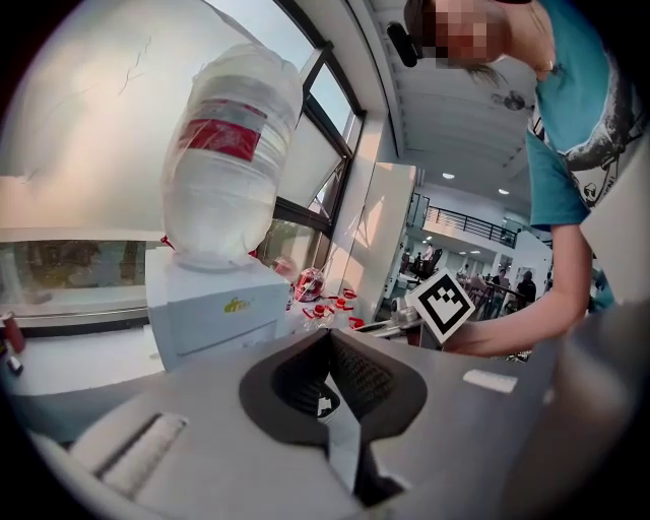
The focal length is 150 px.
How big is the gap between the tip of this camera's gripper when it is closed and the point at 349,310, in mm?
1057

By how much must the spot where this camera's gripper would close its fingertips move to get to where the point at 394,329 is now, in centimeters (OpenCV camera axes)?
(7.3, 3.3, 5.5)

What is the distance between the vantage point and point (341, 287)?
1.568m

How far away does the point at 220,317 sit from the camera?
0.736 feet

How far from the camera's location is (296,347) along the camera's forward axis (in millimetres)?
79

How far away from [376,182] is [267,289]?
4.881ft

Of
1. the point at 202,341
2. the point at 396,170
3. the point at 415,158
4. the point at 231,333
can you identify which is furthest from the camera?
the point at 415,158

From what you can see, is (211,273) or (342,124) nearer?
(211,273)

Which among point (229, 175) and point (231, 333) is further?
point (231, 333)

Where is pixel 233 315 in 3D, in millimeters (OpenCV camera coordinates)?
(-171, 106, 246)

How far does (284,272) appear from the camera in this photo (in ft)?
4.845

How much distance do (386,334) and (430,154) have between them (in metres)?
3.225

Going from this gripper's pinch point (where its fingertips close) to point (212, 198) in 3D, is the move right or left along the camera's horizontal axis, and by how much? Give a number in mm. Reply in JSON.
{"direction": "left", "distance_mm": 190}

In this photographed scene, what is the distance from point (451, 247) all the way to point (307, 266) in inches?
252.21

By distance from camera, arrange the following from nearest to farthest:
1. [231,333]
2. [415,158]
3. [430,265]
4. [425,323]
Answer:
[425,323], [231,333], [415,158], [430,265]

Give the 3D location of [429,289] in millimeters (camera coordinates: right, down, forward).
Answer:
(118, 37, 156)

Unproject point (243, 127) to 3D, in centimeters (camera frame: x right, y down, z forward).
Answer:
(-13.6, -21.2, 18.7)

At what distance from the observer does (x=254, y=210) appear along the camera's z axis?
26.9 centimetres

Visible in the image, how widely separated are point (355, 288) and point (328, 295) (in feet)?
0.951

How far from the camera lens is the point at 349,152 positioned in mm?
1417

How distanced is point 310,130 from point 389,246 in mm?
1193

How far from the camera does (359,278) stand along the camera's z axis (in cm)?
148.6

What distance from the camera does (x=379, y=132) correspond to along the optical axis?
1.356 m

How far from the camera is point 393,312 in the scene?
215 mm

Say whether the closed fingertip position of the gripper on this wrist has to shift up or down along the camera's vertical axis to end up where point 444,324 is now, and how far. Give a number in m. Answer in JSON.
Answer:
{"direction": "down", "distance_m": 0.021}

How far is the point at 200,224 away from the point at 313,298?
1117 millimetres

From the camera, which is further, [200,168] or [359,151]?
[359,151]
